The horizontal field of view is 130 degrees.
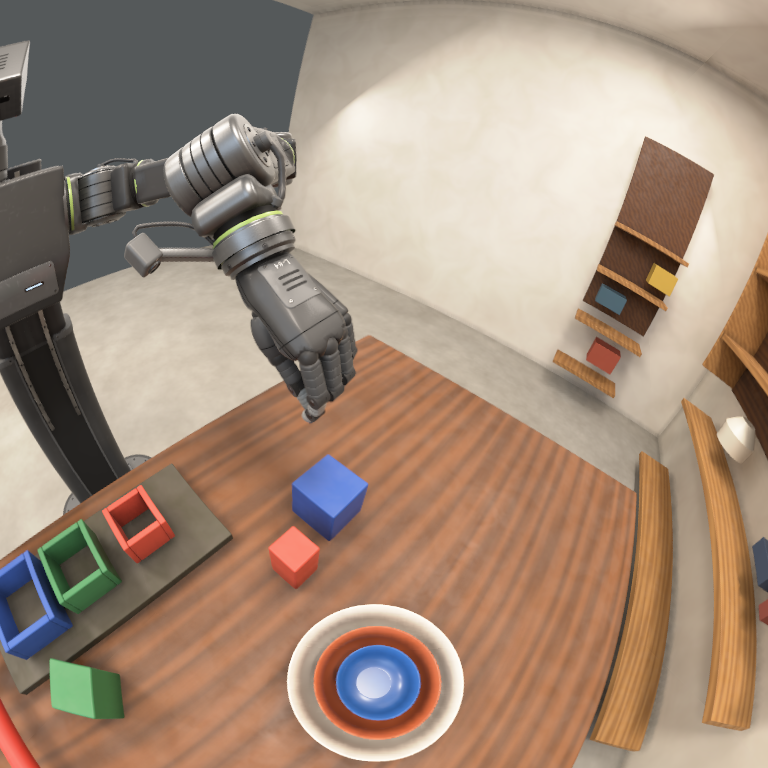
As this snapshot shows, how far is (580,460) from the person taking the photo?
0.668 metres

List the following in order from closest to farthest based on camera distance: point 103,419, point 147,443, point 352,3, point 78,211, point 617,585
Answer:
point 78,211 → point 617,585 → point 103,419 → point 147,443 → point 352,3

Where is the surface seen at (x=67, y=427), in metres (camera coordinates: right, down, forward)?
(-0.828, 0.114, 0.608)

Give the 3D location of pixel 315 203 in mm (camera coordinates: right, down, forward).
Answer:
(-751, -1978, 3308)

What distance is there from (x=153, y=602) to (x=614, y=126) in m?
3.089

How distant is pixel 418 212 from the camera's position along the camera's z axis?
273.5 centimetres

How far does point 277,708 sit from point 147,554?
0.808 ft

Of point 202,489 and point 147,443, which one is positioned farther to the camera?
point 147,443

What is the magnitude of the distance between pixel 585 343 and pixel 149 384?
3.069 metres

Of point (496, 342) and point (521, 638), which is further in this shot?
point (496, 342)

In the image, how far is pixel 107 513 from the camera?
30.7cm

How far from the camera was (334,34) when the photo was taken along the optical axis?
2.152m

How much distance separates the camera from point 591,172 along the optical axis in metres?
1.787

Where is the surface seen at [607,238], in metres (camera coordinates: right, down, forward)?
(1.632, -1.063, 1.946)

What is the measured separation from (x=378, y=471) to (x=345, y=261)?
3.248 m

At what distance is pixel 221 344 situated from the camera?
2.025 metres

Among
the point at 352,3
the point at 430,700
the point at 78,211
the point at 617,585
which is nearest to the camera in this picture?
the point at 430,700

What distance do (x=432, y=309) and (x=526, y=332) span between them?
0.890 metres

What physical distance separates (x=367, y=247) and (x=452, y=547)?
3187 millimetres

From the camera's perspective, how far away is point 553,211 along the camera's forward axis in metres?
2.098

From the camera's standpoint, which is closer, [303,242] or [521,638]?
[521,638]

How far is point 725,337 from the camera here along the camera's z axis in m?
1.242

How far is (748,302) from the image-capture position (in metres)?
1.095
